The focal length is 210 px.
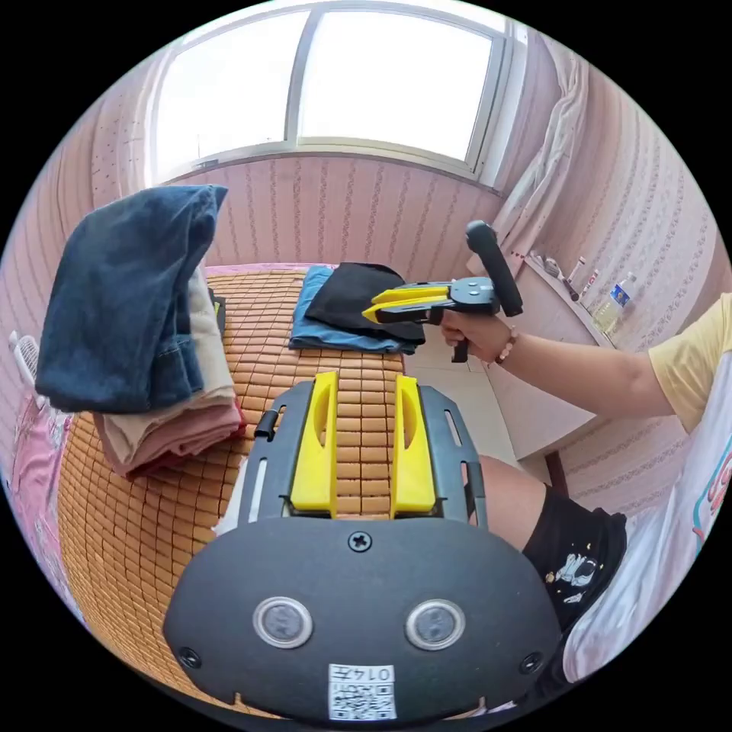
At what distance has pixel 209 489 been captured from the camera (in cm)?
24.9

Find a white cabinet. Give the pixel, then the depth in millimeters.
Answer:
(526, 412), 977 millimeters

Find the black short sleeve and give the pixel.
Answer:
(344,292)

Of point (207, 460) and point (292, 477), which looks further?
point (207, 460)

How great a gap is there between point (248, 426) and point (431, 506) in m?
0.349

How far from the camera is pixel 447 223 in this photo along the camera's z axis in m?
1.079

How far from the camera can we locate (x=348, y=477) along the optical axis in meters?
0.303

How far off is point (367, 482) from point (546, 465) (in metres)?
1.317

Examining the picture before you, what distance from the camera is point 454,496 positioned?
0.061m

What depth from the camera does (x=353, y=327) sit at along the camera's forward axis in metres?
0.455

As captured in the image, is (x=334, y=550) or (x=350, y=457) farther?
(x=350, y=457)

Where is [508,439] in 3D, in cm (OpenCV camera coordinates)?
(80.4, 38.3, 105.9)

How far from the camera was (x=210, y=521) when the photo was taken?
22.1cm

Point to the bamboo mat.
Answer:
[154, 525]

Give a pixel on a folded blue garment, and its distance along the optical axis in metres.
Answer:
(335,338), 0.446 metres

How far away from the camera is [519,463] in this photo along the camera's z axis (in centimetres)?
96.4

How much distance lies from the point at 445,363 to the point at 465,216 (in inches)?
37.22

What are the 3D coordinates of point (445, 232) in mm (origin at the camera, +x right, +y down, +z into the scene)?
(473, -870, 1128)

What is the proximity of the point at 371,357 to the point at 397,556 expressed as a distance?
420 mm

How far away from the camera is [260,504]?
0.055m
